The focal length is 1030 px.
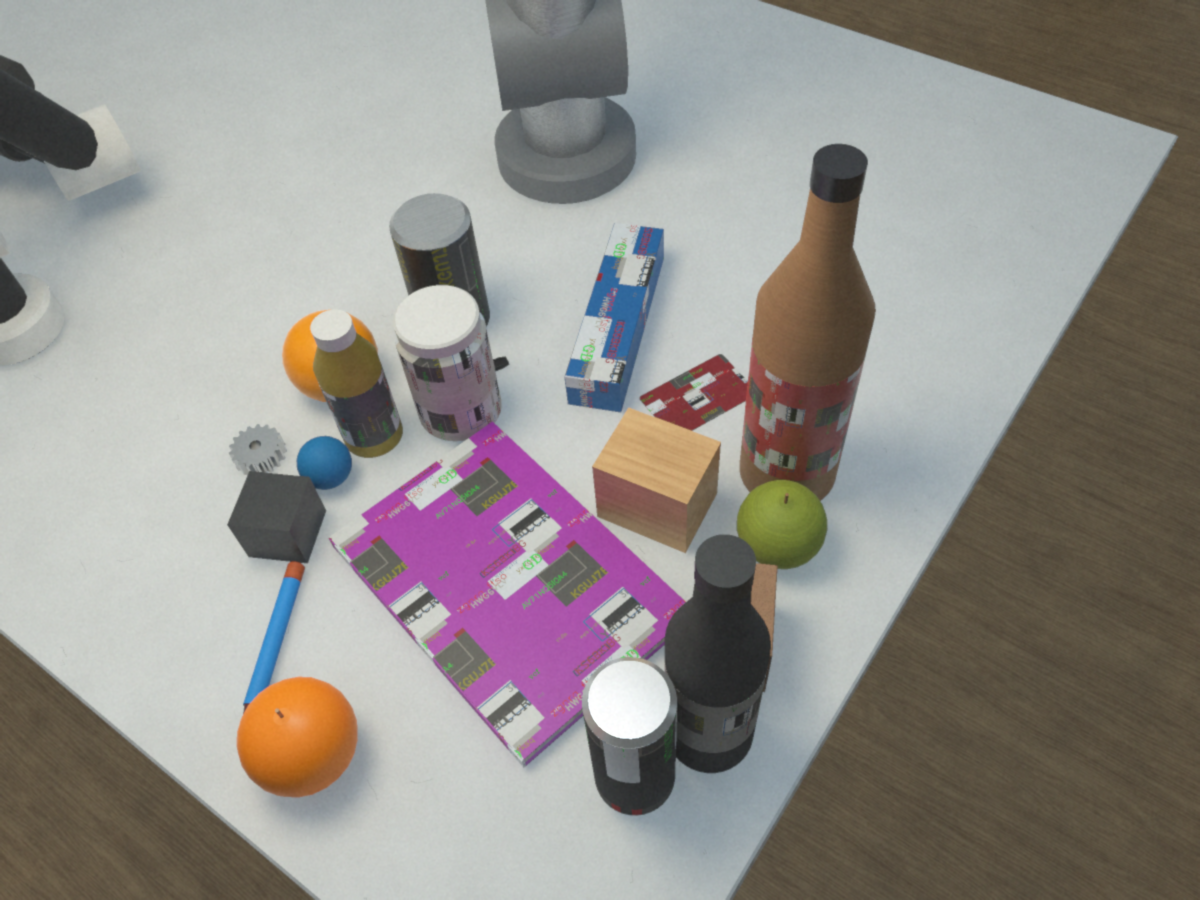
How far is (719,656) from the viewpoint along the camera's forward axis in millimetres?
547

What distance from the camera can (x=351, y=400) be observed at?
777 millimetres

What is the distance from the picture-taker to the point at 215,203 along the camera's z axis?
3.391ft

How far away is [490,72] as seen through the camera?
1139 millimetres

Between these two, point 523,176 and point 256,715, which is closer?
point 256,715

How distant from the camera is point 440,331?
2.477 ft

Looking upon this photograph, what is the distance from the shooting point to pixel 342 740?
65.0 centimetres

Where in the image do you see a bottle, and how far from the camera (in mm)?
(810, 338), 635 mm

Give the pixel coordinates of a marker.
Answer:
(275, 632)

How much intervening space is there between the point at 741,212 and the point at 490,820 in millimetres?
605

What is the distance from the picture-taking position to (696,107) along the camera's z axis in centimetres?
108.4

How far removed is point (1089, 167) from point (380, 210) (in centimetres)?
69.5

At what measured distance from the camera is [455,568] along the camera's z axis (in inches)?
29.86

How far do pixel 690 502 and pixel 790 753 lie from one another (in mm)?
181

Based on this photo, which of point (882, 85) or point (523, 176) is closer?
point (523, 176)

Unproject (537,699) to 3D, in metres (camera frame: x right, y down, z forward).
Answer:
(-0.042, 0.169, 0.696)

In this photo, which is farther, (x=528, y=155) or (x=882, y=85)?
(x=882, y=85)

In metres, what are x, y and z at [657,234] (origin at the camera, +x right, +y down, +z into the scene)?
(0.052, -0.193, 0.919)

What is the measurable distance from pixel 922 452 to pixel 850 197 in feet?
1.002
